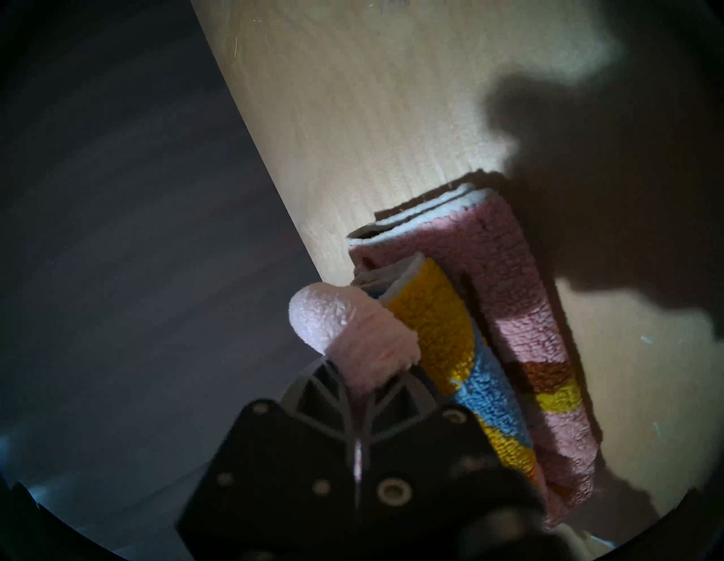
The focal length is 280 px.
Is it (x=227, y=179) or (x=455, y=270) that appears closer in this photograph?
(x=455, y=270)

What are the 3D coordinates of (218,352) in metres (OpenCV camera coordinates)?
(-0.426, 0.226, 0.807)

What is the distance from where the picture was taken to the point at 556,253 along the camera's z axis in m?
0.103

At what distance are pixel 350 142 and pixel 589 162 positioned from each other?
13.7cm

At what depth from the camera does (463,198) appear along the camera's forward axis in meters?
0.104

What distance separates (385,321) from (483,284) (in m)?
0.043

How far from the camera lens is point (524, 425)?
0.111 metres

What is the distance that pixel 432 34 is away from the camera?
0.094 meters

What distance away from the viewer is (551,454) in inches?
4.55

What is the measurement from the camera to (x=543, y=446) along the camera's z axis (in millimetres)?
117

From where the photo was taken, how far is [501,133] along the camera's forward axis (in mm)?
97

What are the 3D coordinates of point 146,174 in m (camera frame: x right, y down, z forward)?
(-0.572, -0.283, 0.665)

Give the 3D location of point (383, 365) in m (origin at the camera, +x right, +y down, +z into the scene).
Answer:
(0.010, 0.033, 0.103)

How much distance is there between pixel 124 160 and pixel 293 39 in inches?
30.17

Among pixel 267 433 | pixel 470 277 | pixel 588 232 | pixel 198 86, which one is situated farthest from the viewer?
pixel 198 86

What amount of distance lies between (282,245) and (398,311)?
0.805 m

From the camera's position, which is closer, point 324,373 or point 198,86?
point 324,373

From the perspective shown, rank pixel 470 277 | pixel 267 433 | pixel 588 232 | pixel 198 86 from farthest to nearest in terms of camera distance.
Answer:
pixel 198 86, pixel 470 277, pixel 588 232, pixel 267 433

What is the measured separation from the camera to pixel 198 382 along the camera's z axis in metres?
0.786

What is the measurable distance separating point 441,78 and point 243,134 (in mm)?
842

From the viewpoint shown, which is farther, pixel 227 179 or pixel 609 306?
pixel 227 179

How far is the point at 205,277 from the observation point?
77.0 centimetres

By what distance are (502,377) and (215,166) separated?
87.2 centimetres
